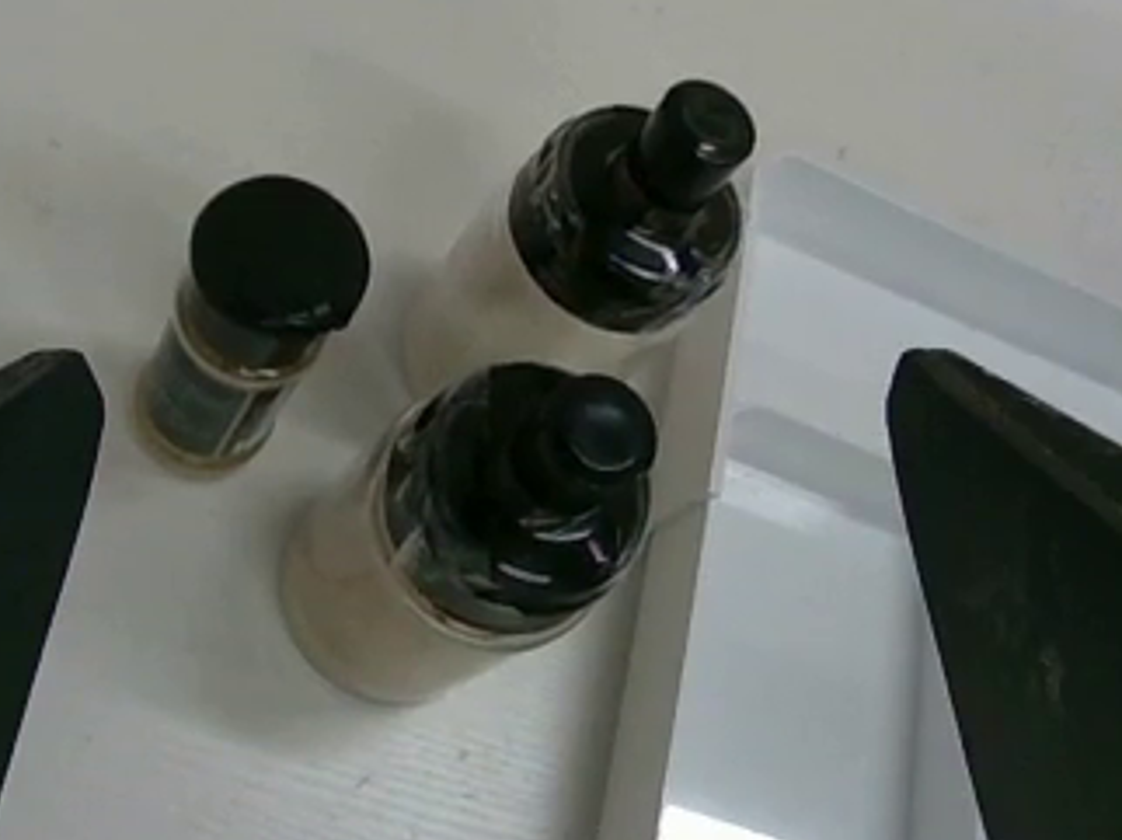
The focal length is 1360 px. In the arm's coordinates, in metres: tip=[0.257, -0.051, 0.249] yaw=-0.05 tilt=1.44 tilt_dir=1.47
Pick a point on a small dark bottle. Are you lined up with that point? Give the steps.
Small dark bottle: at (273, 280)
Where the gripper would land if lowered vertically: (127, 763)
Offset right in the image ≈ 0.002 m
Offset up in the image ≈ 0.084 m
Image right, in the arm's axes = (cos(yaw), sin(yaw)) = (cos(-0.05), sin(-0.05)) = (0.999, -0.050)
Image up, in the arm's axes = (-sin(yaw), cos(yaw)) = (0.050, 0.999)
Move = offset right · image right + offset up · image up = 0.002 · (0.999, -0.050) + 0.084 · (0.050, 0.999) = (0.006, 0.084) m
New position = tip + move = (0.257, -0.051) + (0.006, 0.084) = (0.263, 0.033) m
Distance to move = √(0.006² + 0.084²) = 0.084 m
Lined up (within 0.02 m)? 0.084 ≥ 0.02, so no
